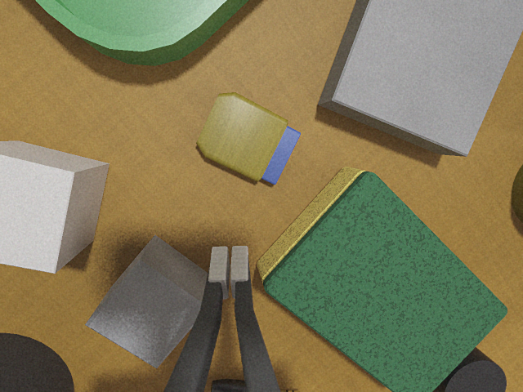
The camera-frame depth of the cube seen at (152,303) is 124 mm.
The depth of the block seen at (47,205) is 108 mm.
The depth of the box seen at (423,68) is 135 mm.
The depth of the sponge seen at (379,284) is 143 mm.
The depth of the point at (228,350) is 169 mm.
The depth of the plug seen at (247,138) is 142 mm.
